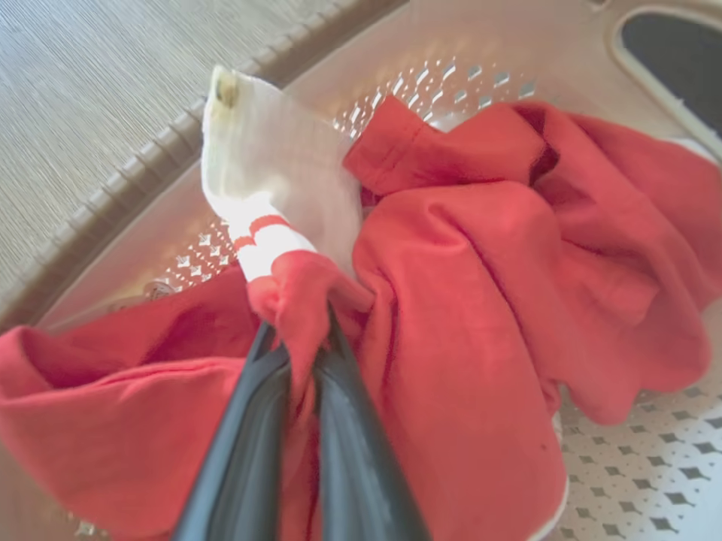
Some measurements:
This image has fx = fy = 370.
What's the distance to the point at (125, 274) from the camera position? 111 millimeters
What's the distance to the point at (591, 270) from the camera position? 152 millimeters
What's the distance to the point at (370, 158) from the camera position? 150 millimeters
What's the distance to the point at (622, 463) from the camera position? 184 millimeters
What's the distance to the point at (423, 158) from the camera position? 151 millimeters
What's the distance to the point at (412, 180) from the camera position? 153 millimeters
